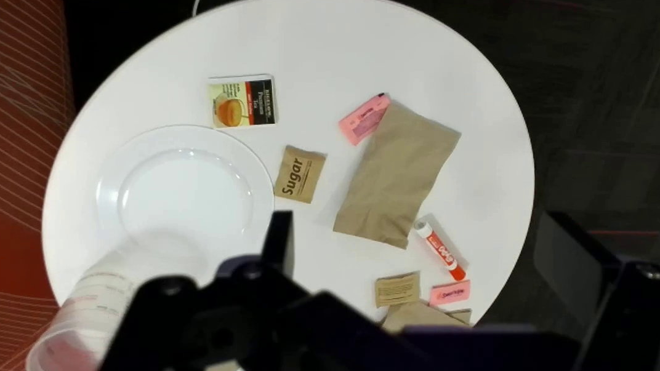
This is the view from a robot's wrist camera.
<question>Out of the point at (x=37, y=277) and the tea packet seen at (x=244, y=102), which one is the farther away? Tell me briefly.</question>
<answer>The point at (x=37, y=277).</answer>
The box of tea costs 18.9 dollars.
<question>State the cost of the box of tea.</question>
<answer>The box of tea costs 18.9 dollars.</answer>
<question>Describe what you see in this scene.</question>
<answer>A round white table holds a plate, a tea packet, a brown bag, a sugar packet, a red and white marker and some small pink items. A clear plastic cup is at the lower left, and dark gripper parts show along the bottom edge.</answer>
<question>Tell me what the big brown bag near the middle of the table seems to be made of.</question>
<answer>Brown paper</answer>
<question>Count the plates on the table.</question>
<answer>There is one plate on the table.</answer>
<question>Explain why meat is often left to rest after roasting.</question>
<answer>Resting lets the juices settle back into the meat so it stays moist when cut.</answer>
